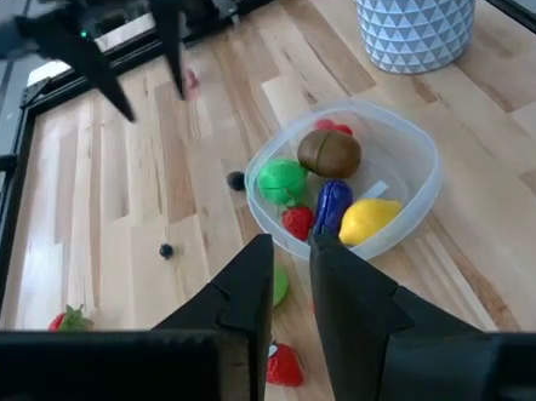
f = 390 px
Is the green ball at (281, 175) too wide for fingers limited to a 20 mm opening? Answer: Yes
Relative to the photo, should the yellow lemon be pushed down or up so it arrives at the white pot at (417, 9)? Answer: Up
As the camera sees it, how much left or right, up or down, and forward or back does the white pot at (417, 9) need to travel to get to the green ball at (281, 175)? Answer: Left: 143 mm, then down: 174 mm, then back: 21 mm
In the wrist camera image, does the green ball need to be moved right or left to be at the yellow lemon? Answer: Right
